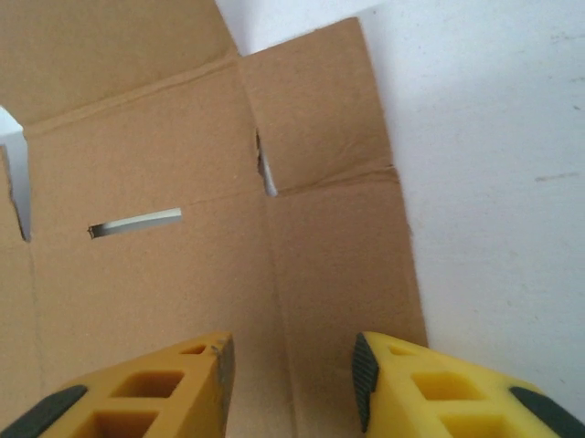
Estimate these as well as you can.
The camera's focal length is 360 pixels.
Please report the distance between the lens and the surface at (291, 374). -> Approximately 4.1 inches.
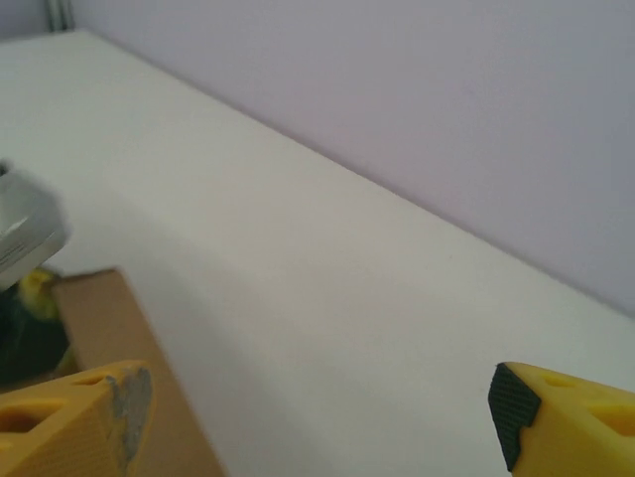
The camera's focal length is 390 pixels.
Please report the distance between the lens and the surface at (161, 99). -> Approximately 23.3 inches.
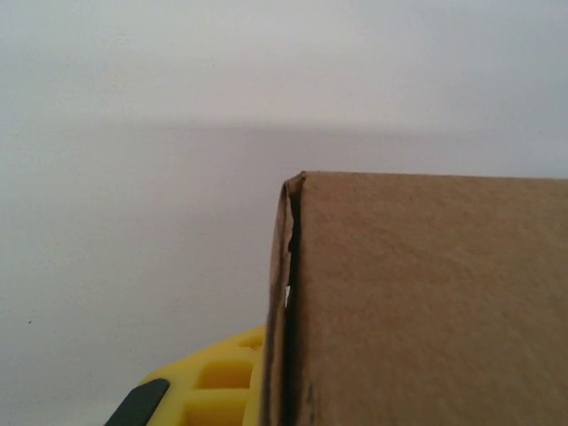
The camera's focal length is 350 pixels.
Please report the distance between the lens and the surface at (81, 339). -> Approximately 6.0 inches.
